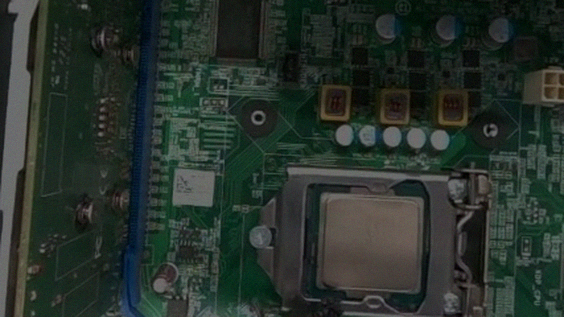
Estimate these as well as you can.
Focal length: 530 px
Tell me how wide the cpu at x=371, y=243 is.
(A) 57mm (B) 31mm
B
